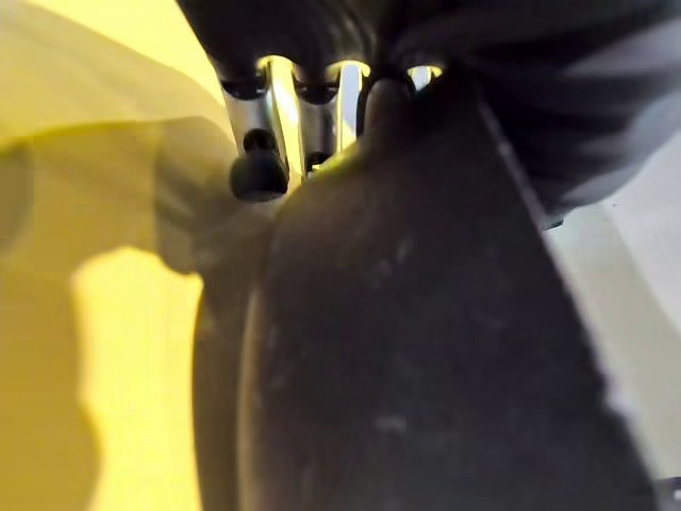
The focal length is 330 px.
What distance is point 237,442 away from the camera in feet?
0.215

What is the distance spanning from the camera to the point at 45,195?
0.222 feet

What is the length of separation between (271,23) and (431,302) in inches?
2.65

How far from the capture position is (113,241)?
0.076 m

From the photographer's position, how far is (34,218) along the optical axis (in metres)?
0.065

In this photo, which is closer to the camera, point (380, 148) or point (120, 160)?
point (380, 148)

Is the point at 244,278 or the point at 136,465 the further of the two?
the point at 244,278

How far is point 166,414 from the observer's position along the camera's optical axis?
0.075 metres

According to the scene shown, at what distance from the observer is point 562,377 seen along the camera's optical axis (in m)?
0.055

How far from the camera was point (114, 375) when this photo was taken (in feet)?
0.231

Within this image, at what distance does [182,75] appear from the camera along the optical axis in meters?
0.093

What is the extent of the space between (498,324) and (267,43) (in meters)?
0.077

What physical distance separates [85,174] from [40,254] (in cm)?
2.2

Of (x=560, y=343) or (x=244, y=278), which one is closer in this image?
(x=560, y=343)

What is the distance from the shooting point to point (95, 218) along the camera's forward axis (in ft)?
0.244

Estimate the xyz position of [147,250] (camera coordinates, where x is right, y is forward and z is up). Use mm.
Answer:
(-49, 82, 6)

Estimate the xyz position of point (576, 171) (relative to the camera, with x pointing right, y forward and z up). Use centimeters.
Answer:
(4.4, 6.5, 2.0)

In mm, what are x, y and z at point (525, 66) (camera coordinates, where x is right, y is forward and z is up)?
(24, 46, 29)

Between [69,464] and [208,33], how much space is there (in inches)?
3.71

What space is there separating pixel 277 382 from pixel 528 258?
5.1cm
